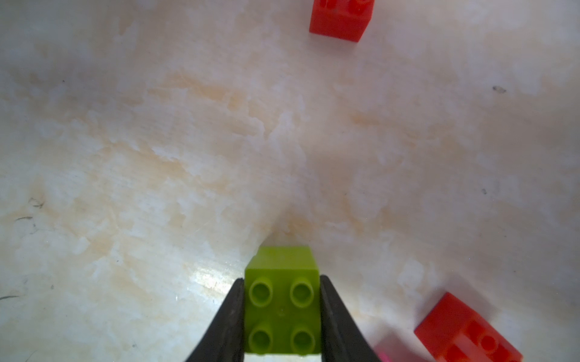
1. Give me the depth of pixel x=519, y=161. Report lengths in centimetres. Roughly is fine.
12 centimetres.
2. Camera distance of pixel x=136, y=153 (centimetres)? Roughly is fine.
12 centimetres.
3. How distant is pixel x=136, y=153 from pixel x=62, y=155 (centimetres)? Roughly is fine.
4 centimetres.
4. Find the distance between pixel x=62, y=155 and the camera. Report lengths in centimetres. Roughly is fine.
12 centimetres.
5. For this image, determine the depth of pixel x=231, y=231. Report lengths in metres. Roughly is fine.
0.12 metres.
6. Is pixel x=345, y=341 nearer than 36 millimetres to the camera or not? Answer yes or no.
No.
